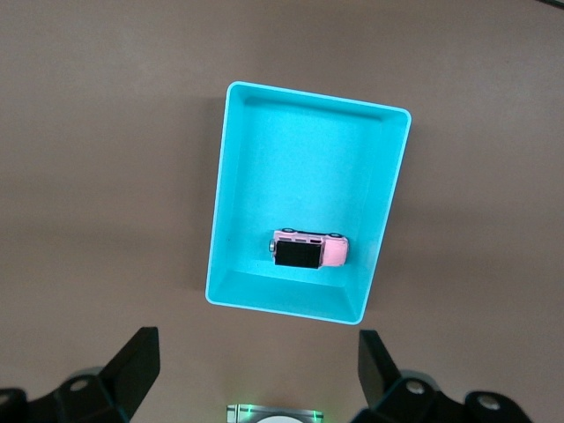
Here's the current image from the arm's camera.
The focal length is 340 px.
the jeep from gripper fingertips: 36.6 cm
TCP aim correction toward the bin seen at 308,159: right: 5.3 cm, up: 10.0 cm
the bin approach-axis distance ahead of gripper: 38.3 cm
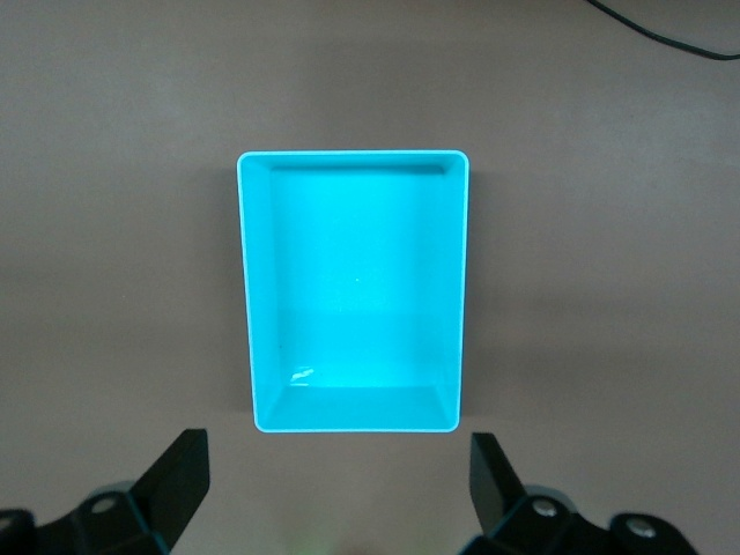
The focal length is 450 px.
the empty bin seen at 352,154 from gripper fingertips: 34.8 cm
